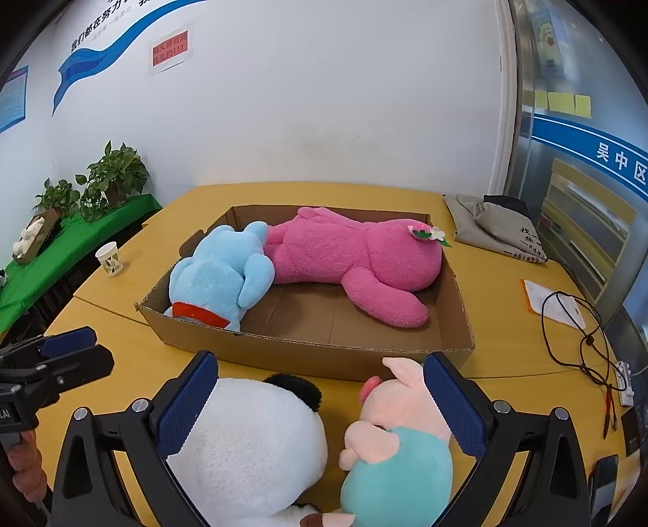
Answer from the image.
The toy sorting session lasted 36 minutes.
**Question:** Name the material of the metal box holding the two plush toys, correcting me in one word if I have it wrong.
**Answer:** Cardboard

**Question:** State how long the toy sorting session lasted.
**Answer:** 36 minutes

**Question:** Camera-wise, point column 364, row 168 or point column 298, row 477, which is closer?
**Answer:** point column 298, row 477

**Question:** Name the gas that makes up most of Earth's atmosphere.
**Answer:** Nitrogen

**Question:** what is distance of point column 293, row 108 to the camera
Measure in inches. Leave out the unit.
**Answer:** 29.8

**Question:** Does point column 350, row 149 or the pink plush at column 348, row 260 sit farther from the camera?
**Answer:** point column 350, row 149

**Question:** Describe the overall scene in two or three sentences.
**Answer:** Several plush toys are on a yellow table, two of them lying in an open cardboard box and two more in front of it between black gripper jaws with blue pads. A folded grey cloth bag and a tangle of black cable are on the right side of the table. Behind it are a white wall, a glass panel with a blue stripe, and a green-covered table with potted plants.

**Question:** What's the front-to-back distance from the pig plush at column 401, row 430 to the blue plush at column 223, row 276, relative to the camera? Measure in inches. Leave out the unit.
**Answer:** 5.7

